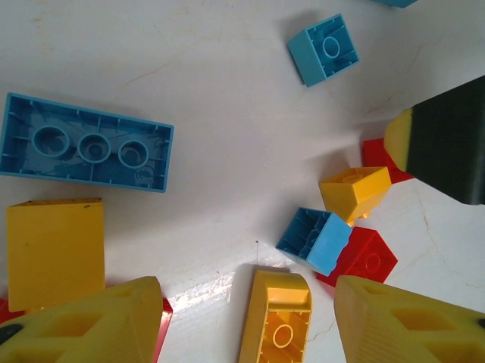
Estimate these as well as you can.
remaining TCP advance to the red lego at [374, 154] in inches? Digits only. 5.0
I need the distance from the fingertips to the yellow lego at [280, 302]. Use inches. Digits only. 3.3
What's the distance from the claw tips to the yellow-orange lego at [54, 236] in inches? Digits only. 3.0
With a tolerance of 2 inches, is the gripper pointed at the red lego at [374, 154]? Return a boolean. false
